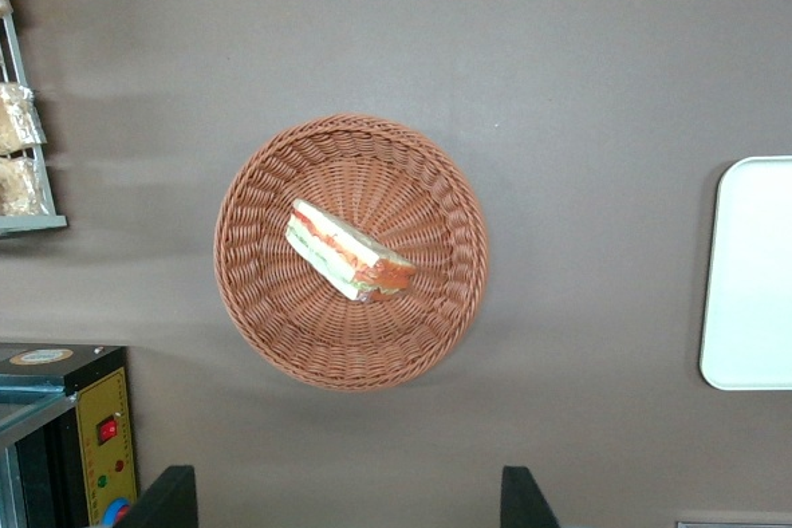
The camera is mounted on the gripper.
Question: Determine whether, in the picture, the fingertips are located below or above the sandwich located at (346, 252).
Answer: Below.

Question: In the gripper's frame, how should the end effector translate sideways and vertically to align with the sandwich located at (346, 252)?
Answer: 3.0 cm left, 4.9 cm up.

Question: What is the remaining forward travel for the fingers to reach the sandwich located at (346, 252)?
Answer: About 34.7 cm.

